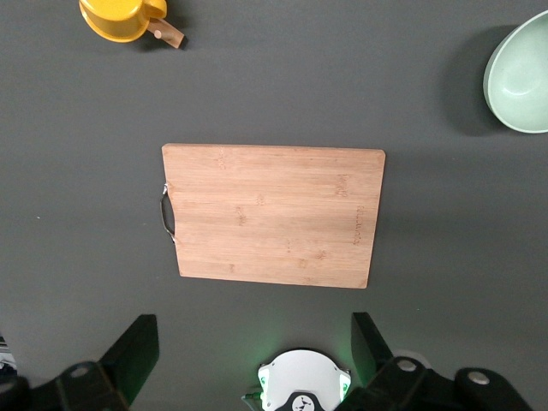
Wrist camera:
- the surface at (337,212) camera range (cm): 51.4
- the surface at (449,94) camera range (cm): 44.3
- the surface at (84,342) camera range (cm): 70.1
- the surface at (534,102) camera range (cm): 42.0
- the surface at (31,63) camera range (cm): 48.0
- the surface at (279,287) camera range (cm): 59.4
